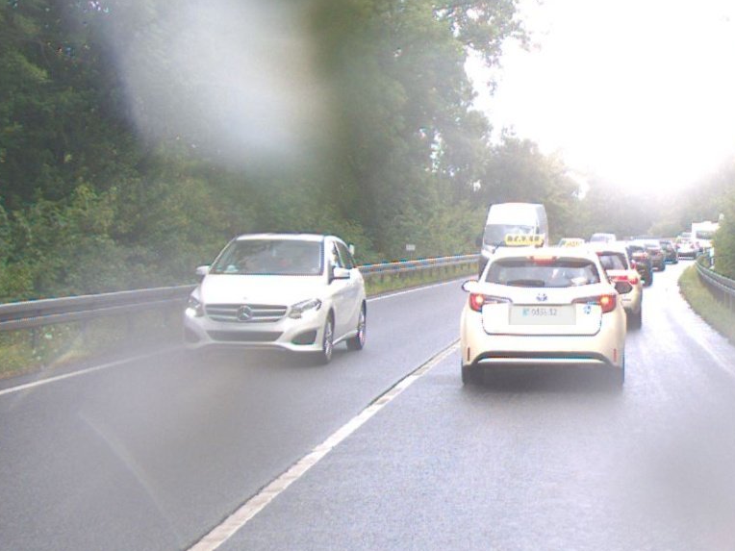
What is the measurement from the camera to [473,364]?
52.3 ft

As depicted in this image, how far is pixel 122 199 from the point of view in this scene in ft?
111

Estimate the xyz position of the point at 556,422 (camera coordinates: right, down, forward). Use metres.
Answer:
(1.62, 1.21, 13.29)

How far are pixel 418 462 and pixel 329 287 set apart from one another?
965 centimetres

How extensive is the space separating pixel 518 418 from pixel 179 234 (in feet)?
84.3

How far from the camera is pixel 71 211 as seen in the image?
3047cm

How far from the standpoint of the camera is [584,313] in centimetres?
1558

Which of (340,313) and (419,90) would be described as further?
(419,90)

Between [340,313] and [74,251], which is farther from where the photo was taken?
[74,251]

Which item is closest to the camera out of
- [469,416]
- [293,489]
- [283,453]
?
[293,489]

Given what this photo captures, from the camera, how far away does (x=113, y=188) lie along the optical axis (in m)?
33.6

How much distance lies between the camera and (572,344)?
15.5m

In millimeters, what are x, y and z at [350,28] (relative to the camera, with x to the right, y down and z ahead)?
(-634, -8957, 59589)

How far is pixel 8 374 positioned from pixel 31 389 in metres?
1.90

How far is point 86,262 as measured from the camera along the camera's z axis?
100.0 ft

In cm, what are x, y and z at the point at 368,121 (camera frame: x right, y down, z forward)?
(6, -516, 5519)

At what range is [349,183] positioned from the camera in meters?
58.1

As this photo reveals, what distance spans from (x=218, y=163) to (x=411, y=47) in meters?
15.2

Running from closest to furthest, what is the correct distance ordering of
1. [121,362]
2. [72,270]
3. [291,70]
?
[121,362] → [72,270] → [291,70]

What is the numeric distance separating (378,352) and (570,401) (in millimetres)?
6810

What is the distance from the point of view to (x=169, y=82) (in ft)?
108

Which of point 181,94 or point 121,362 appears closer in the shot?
point 121,362

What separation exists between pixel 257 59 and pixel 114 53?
532 inches
